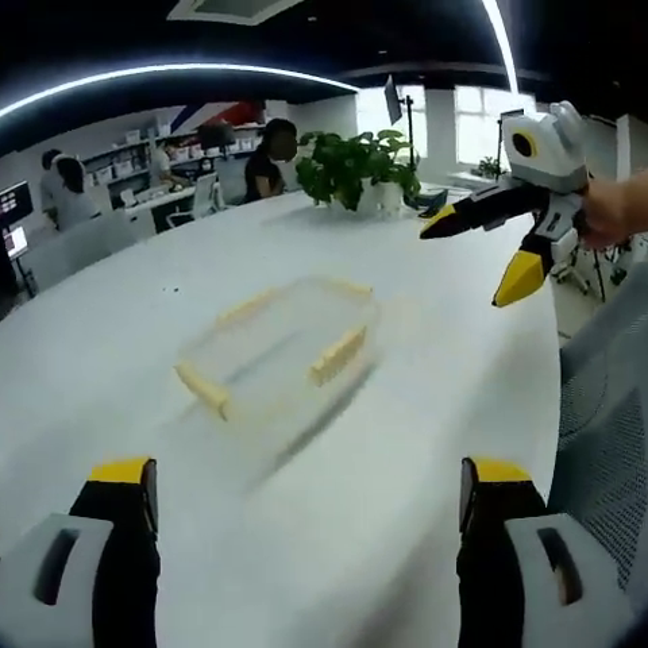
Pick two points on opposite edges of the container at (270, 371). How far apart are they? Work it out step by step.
True span ≈ 13.6 cm
Edges: (247, 301), (334, 413)
Span in the image = √((334 - 247)² + (413 - 301)²) = 142 px
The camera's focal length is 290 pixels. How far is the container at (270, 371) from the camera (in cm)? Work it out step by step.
Depth = focal length × true span / span in the image = 290 × 13.6 / 142 = 27.8 cm
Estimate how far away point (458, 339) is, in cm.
31.8
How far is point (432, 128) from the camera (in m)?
4.016
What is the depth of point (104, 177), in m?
3.418
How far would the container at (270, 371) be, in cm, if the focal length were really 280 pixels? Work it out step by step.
Depth = focal length × true span / span in the image = 280 × 13.6 / 142 = 26.8 cm
